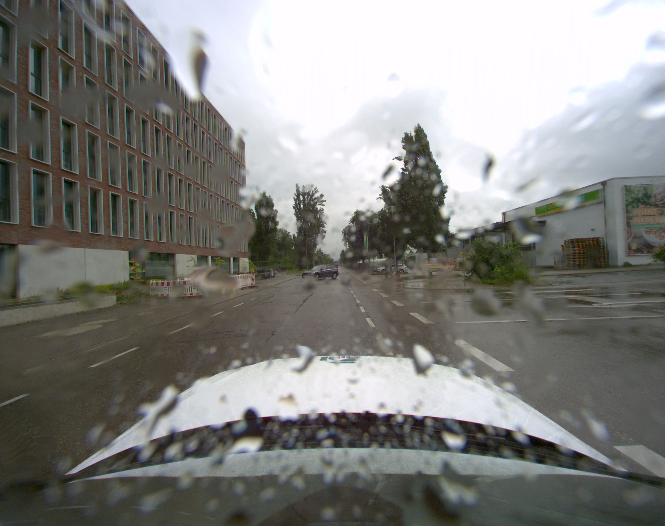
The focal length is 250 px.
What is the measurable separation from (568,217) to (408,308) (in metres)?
30.3

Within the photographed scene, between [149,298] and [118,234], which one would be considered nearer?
[149,298]

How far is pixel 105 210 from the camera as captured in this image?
53.8 feet

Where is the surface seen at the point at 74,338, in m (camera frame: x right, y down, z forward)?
(-6.51, 1.88, 6.16)

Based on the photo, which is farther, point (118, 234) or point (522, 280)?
point (118, 234)

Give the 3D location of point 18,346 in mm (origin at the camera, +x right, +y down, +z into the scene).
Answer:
(-7178, 1889, 5612)

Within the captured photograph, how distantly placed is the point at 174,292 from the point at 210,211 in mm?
17171

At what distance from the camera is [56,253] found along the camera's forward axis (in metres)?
13.6

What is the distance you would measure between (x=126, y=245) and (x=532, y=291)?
26647 mm

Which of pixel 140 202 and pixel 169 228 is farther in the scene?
pixel 169 228

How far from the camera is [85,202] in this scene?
15.2 m

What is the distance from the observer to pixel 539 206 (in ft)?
99.6

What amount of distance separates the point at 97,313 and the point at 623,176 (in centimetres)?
3852

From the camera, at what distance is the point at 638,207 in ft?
72.9

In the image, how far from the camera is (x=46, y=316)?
30.6 ft

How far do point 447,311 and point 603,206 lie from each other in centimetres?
2768

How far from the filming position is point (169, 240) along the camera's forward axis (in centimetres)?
2241

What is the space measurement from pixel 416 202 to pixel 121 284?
2215 cm

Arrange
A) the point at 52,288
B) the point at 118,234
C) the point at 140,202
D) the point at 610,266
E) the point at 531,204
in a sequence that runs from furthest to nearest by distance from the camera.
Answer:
1. the point at 531,204
2. the point at 610,266
3. the point at 140,202
4. the point at 118,234
5. the point at 52,288

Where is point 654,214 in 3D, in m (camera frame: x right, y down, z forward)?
(28.36, -4.12, 22.26)

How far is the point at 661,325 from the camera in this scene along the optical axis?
5.19 metres

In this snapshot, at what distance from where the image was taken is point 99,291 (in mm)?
13013

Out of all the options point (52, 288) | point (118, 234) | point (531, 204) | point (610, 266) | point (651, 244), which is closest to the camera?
point (52, 288)
